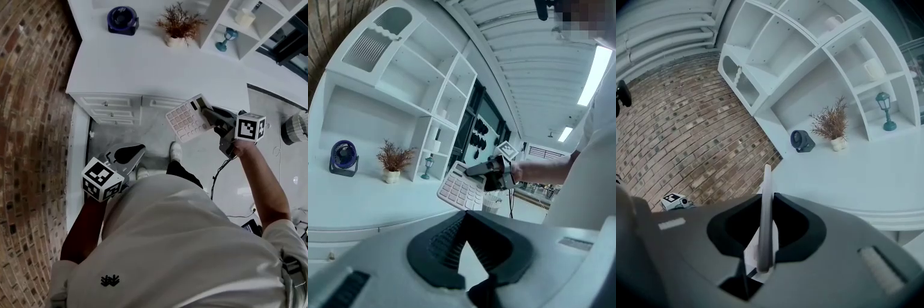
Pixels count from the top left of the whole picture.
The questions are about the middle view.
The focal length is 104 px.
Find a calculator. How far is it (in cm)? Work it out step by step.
Position in the image: (460, 188)
Edge pixels: (446, 177), (483, 199)
Apparent size = √((483 - 446)² + (199 - 177)²) = 43 px
True size ≈ 12.1 cm
Depth = focal length · true size / apparent size = 104 · 12.1 / 43 = 29.3 cm
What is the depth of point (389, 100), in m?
0.560
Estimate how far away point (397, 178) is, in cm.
61.4
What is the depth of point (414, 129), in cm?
83.8
